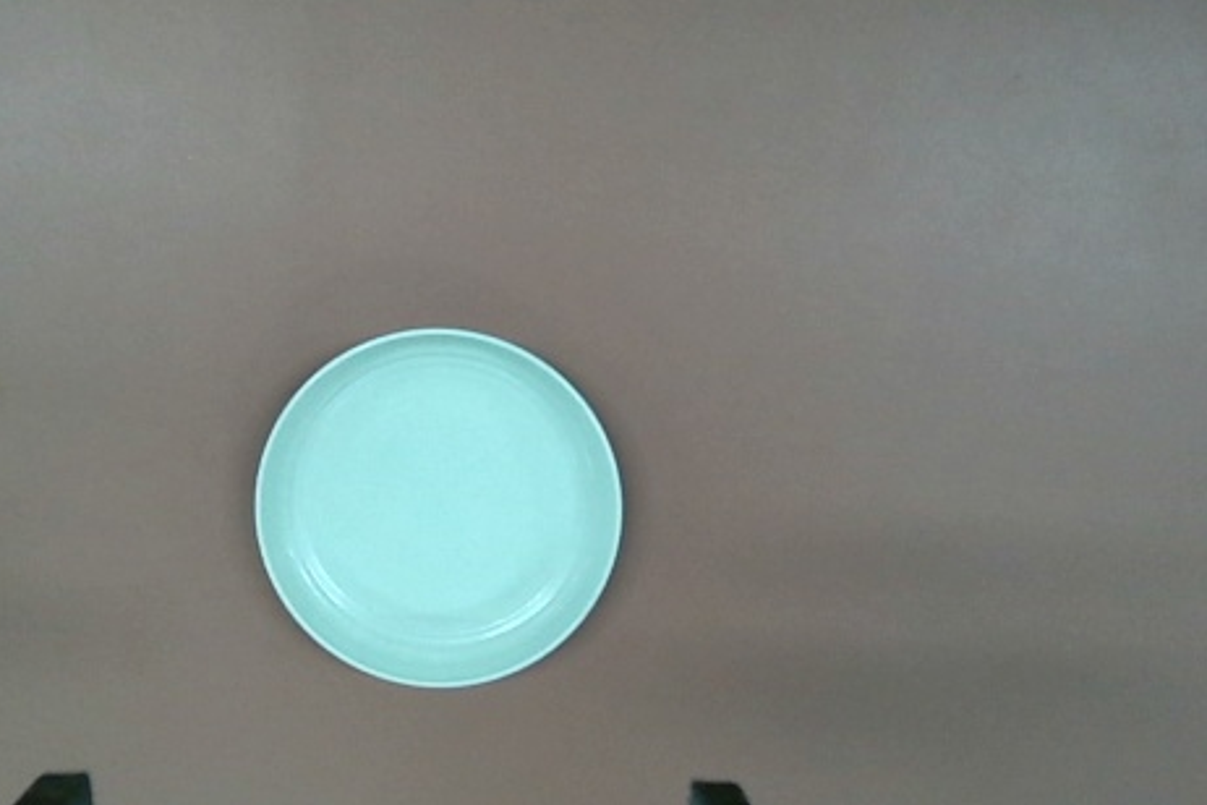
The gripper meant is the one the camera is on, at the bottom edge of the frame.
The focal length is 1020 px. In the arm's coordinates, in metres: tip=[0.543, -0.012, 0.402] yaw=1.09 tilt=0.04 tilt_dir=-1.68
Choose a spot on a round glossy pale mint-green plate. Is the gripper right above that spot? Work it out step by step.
Round glossy pale mint-green plate: pixel (440, 484)
Going straight down, the gripper lands at: (466, 449)
Gap right in the picture ~ -0.014 m
Gap up in the picture ~ -0.020 m
Picture right, in the arm's axes = (cos(yaw), sin(yaw)) = (cos(1.09), sin(1.09)) = (0.462, 0.887)
Picture up, in the arm's axes = (-sin(yaw), cos(yaw)) = (-0.887, 0.462)
Move = gap right * picture right + gap up * picture up = -0.014 * (0.462, 0.887) + (-0.020) * (-0.887, 0.462) = (0.011, -0.022) m
Goal = tip + move = (0.543, -0.012) + (0.011, -0.022) = (0.554, -0.034) m
Distance to move = sqrt(0.011**2 + (-0.022)**2) = 0.025 m
Lined up (within 0.02 m)? 0.025 >= 0.02, so no
